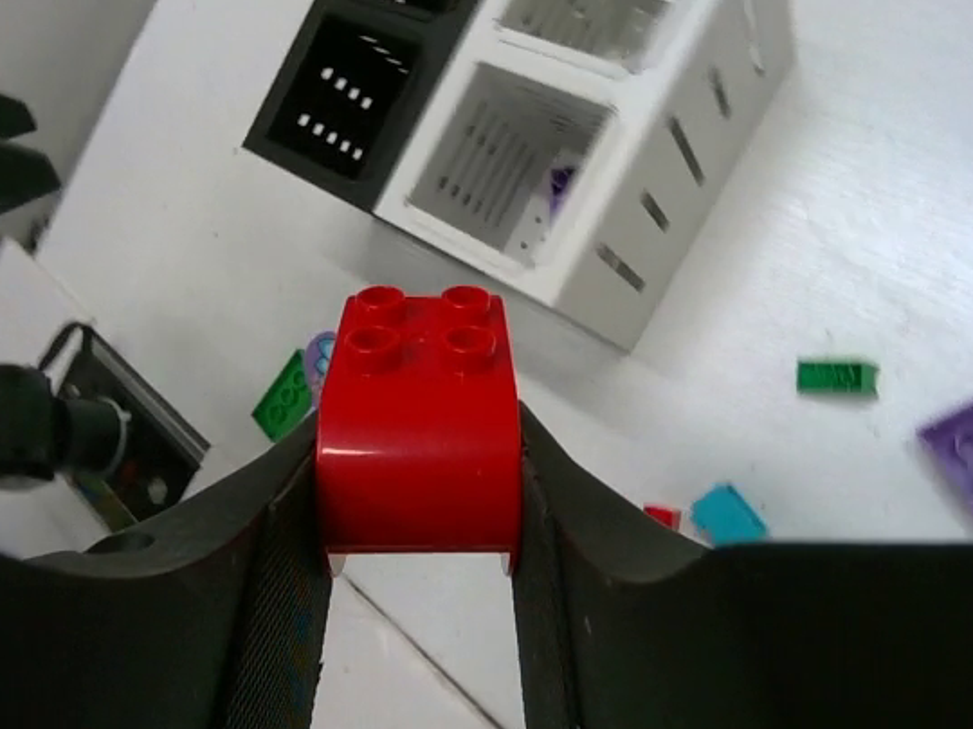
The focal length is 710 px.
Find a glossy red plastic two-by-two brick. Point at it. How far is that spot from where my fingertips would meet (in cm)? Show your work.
Where the fingertips would meet: pixel (426, 416), depth: about 14.9 cm
Glossy red plastic two-by-two brick: pixel (417, 436), depth: about 11.0 cm
Ahead = object depth - fingertip depth = 11.0 - 14.9 = -3.9 cm
Right of the fingertips: about 0.0 cm
Down from the fingertips: about -0.1 cm
Total distance = sqrt(ahead^2 + right^2 + down^2) = sqrt((-3.9)^2 + 0.0^2 + (-0.1)^2) = 3.9 cm
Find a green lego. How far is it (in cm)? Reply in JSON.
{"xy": [818, 377], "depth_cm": 34.5}
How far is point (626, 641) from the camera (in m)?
0.052
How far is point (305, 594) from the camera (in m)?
0.104
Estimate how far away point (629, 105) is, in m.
0.289
